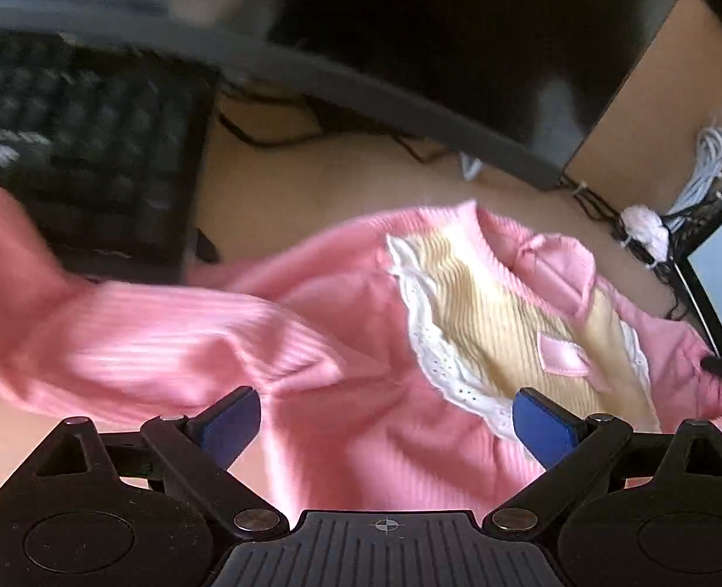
**Point (199, 481) is how far from the camera in m?**
0.072 metres

**What is the Euclidean distance between point (111, 328) and point (338, 141) in m?**
0.230 metres

**How much farther than point (338, 141) is point (681, 166) from the camera in m?**
0.133 metres

**Please estimate how far point (703, 7) lies from point (681, 166). Answer in m.**
0.228 metres

**In this picture, how far from the camera is point (111, 328) in m?**
0.146 metres

**Please tell me the depth of point (574, 374) as seen from the camera. Answer in m.**
0.229 metres

**Give me the direct distance from point (574, 374) to point (480, 44). Answer in m.**
0.182 metres

**distance camera point (703, 7)
Answer in m.**
0.284 metres

